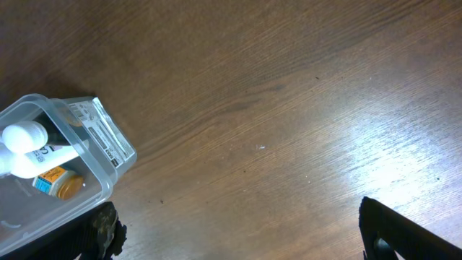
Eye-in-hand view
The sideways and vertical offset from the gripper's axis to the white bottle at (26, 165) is 21.8cm to the left and 6.8cm down.
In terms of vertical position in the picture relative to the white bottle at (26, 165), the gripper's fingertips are further down.
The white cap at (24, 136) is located 23.6cm from the end effector's fingertips.
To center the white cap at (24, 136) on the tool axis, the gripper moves 19.7cm to the left and 2.8cm down.
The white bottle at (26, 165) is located 26.7cm from the end effector's fingertips.
